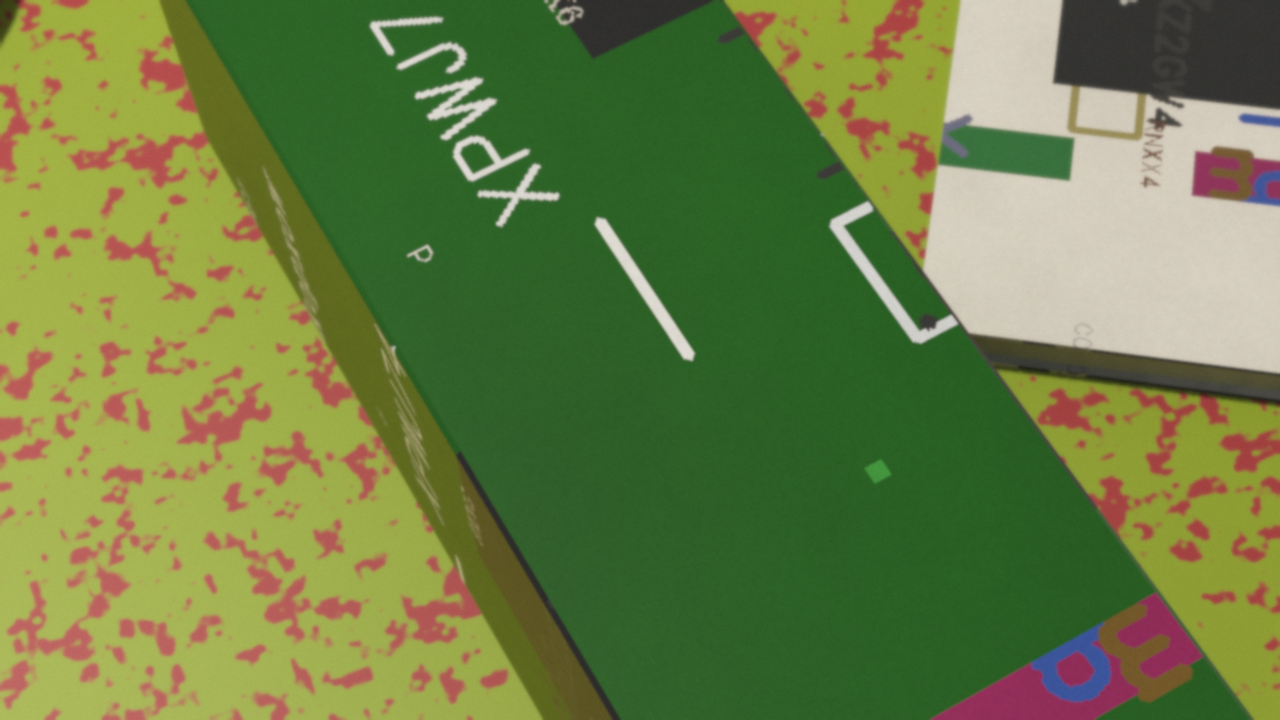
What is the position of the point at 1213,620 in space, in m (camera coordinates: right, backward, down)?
(0.089, -0.380, 0.040)

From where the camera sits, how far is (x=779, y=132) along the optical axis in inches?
13.66

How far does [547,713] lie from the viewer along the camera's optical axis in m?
0.366

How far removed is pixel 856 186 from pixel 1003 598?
0.213 ft

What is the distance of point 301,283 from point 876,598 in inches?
5.12

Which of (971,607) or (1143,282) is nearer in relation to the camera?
(971,607)

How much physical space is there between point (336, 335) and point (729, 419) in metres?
0.088

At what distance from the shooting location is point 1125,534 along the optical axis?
1.271 ft

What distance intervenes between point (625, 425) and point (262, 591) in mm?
90

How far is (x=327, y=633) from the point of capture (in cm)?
38.5

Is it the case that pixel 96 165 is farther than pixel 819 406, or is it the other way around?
pixel 96 165

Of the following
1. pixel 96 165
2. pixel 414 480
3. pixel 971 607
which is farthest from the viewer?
pixel 96 165

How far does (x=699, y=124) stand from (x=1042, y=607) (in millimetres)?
86

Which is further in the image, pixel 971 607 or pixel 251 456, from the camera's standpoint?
pixel 251 456

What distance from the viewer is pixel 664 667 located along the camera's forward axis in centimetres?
30.8

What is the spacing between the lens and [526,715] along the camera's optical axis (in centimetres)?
37.7

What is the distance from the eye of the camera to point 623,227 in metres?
0.340

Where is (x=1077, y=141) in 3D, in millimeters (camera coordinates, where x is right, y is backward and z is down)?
(74, -413, -37)

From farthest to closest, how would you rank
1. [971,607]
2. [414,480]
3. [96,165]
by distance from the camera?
[96,165] → [414,480] → [971,607]

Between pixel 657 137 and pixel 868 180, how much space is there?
3.27 inches

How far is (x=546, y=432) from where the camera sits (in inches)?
12.80

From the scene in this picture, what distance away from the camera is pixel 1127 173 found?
409 mm

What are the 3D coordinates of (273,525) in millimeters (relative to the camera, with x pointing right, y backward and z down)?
(-59, -394, 27)
